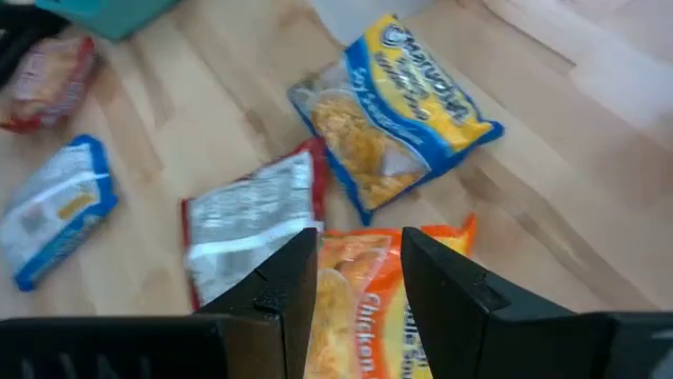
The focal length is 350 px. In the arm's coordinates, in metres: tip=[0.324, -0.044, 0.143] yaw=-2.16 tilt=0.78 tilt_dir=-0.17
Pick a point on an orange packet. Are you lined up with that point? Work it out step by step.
Orange packet: at (367, 315)
Where the gripper would land if lowered straight down: (427, 279)
Gap right in the image ≈ -0.032 m
Gap up in the image ≈ -0.023 m
Image right, in the arm's axes = (cos(yaw), sin(yaw)) = (cos(-2.16), sin(-2.16)) = (-0.556, -0.831)
Image up, in the arm's axes = (-sin(yaw), cos(yaw)) = (0.831, -0.556)
Move = gap right * image right + gap up * image up = -0.032 * (-0.556, -0.831) + (-0.023) * (0.831, -0.556) = (-0.001, 0.039) m
Goal = tip + move = (0.324, -0.044) + (-0.001, 0.039) = (0.323, -0.005) m
Length of the move = sqrt((-0.001)^2 + 0.039^2) = 0.039 m
Lined up (within 0.02 m)? 0.039 >= 0.02, so no
